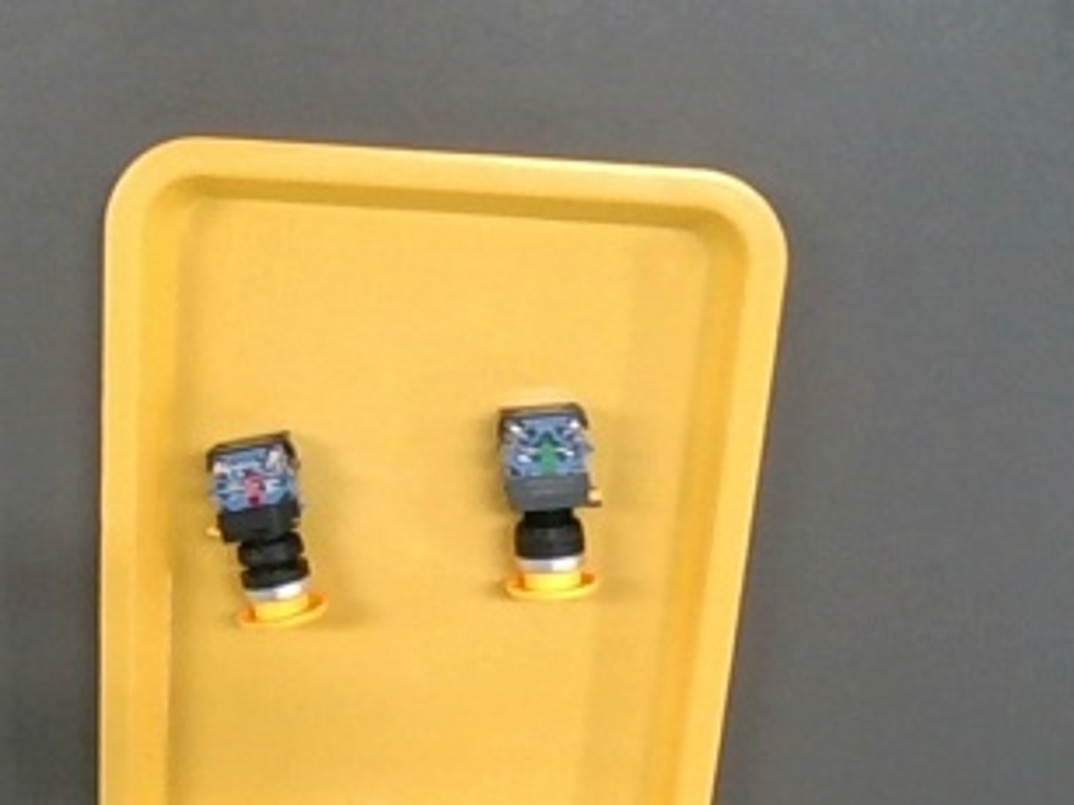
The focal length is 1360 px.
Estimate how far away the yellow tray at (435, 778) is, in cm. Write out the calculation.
True size ≈ 26.5 cm
Edges: (103, 519), (746, 562)
Apparent size = √((746 − 103)² + (562 − 519)²) = 644 px
Depth = focal length × true size ÷ apparent size = 1360 × 26.5 ÷ 644 = 56.0 cm
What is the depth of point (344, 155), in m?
0.520
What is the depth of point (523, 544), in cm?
55.5
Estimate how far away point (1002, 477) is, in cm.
56.4
